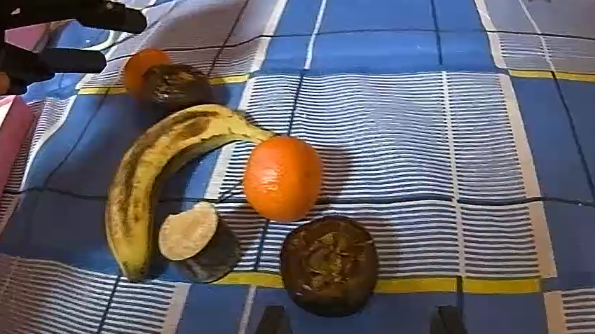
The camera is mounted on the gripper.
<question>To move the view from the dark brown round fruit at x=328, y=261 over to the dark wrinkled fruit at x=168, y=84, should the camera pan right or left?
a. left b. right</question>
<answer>a. left</answer>
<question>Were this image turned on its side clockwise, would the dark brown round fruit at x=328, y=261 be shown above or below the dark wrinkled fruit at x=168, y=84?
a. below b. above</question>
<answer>a. below</answer>
